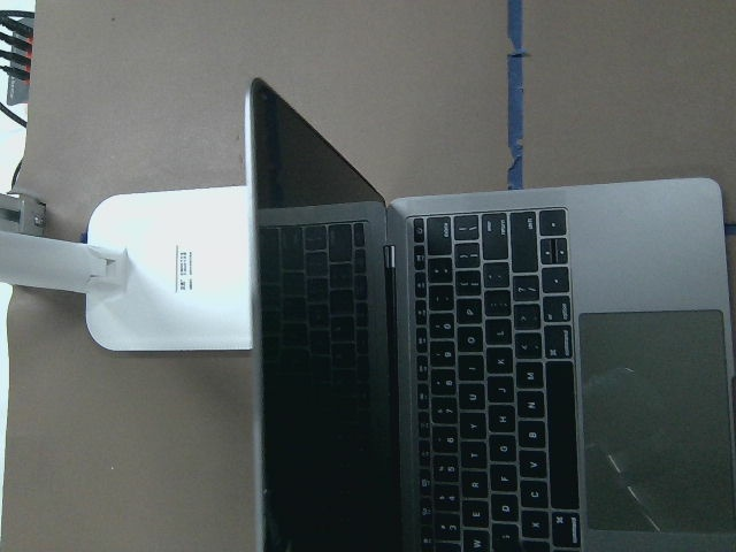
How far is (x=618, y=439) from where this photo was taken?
33.7cm

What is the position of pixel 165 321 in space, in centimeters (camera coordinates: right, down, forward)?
(-15.1, 3.1, 39.7)

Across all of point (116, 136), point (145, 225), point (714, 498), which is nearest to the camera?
point (714, 498)

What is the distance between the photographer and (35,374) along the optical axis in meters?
0.433

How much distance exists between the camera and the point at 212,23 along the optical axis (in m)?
0.426

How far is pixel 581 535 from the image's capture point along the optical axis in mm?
338

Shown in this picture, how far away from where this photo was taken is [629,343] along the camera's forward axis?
0.340 metres

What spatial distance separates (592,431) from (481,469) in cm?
7.5

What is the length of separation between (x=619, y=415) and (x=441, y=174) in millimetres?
197

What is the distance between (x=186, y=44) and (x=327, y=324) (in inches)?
12.35

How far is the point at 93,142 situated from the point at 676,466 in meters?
0.488

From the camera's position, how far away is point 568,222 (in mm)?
353

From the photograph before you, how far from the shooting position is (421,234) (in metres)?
0.373

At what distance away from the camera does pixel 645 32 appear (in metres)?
0.356

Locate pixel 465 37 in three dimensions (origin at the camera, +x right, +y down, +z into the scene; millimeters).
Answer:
(69, -172, 381)

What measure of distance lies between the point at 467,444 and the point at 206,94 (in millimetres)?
327

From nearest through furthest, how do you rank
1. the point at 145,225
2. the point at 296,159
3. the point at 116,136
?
the point at 296,159 < the point at 145,225 < the point at 116,136

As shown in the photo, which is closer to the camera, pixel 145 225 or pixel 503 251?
pixel 503 251

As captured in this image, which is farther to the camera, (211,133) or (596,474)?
(211,133)

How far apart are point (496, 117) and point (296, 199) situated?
0.217 m

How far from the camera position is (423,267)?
0.371 m

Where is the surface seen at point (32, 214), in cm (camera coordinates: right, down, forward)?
(-27.0, -5.2, 42.9)
